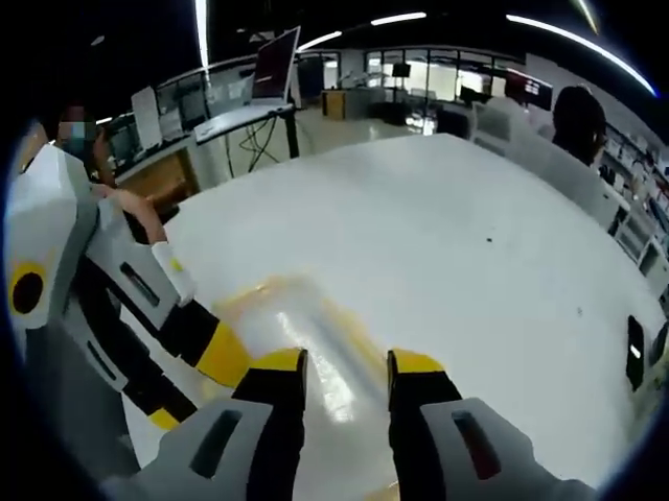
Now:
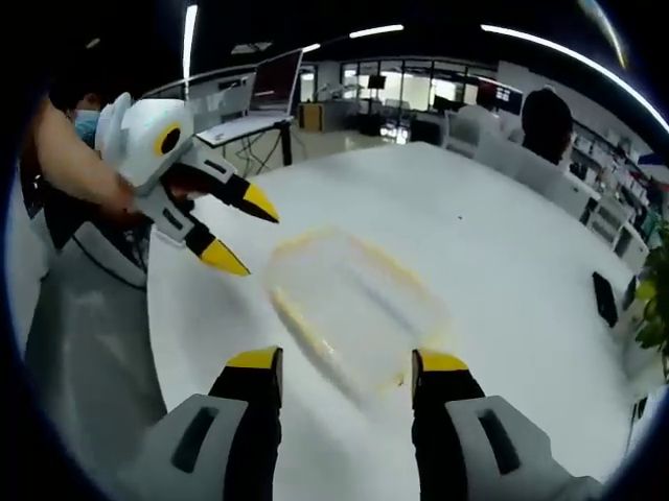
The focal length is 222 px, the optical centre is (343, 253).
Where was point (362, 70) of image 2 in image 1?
[386, 59]
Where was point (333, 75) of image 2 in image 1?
[357, 63]
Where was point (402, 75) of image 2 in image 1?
[428, 65]
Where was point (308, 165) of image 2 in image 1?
[312, 160]
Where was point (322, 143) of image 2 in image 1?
[343, 132]
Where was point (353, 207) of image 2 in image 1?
[351, 220]
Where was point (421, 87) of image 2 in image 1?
[447, 77]
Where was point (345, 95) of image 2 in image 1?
[369, 83]
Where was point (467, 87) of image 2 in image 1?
[495, 79]
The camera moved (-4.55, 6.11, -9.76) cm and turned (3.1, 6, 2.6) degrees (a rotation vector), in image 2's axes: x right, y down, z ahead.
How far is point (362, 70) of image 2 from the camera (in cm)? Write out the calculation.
Same point in image 1: (386, 59)
Lens distortion: too large to triangulate
Estimated depth ≈ 405.0 cm
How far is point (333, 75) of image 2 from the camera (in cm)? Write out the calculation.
Same point in image 1: (357, 63)
Lens distortion: too large to triangulate
Estimated depth ≈ 417.8 cm
